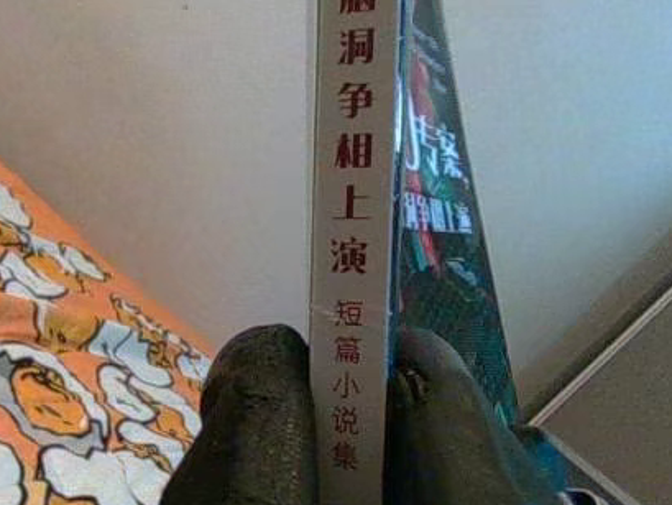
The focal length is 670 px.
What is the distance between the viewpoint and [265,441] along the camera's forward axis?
0.064 m

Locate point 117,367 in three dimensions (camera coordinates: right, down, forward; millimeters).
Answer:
(-321, 169, 943)

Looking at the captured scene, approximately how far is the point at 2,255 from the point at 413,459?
98.6cm

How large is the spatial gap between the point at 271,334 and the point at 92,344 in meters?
0.919

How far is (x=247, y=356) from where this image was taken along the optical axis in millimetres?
78

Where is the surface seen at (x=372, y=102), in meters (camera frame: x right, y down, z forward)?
(0.004, -0.016, 0.073)

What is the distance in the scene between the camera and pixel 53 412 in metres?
0.694

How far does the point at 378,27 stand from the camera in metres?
0.073

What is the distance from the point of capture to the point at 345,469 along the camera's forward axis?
0.236 feet

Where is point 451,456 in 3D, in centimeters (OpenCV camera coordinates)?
(1.1, 2.0, 6.4)

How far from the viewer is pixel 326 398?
72mm

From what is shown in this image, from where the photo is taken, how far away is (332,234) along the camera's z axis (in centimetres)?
7.2

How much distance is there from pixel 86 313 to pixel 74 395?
18.0 cm

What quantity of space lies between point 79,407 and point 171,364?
1.330 feet

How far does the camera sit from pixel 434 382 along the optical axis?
7.5 centimetres

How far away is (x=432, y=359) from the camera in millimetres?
79
